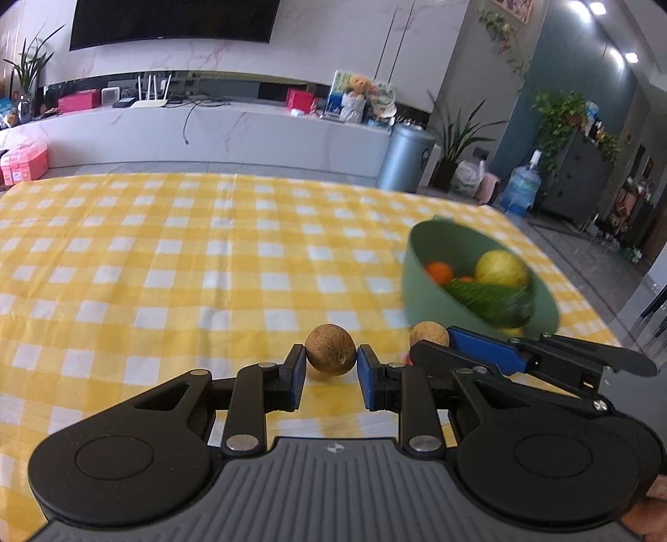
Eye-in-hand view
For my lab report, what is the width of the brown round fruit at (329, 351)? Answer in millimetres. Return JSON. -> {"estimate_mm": 27}
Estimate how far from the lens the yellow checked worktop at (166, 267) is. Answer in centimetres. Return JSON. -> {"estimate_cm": 30.6}
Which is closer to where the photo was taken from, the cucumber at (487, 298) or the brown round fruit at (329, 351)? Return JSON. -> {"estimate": "brown round fruit"}
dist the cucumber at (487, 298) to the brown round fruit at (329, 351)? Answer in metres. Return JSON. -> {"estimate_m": 0.149}
